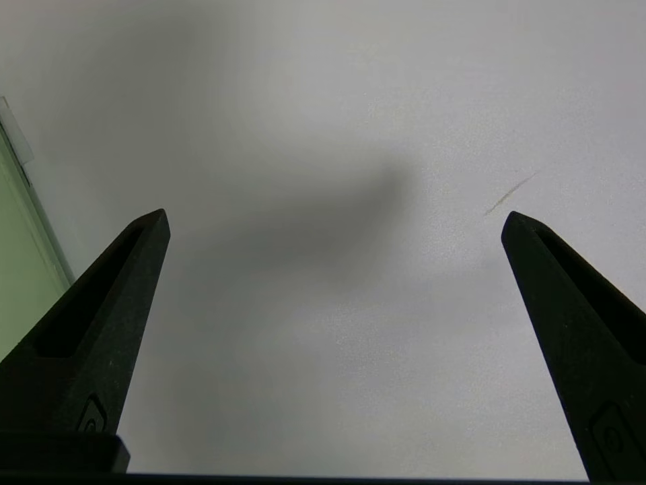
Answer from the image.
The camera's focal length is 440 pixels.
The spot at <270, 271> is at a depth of 201 mm.
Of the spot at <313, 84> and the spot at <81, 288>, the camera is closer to the spot at <81, 288>.
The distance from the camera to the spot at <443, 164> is 192 mm.
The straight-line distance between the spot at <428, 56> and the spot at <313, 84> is 49 mm.
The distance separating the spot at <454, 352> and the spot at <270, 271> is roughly 93 mm.
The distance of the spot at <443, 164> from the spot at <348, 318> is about 81 mm.
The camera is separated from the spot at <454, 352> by 206 mm.
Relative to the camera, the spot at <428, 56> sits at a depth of 185 mm.
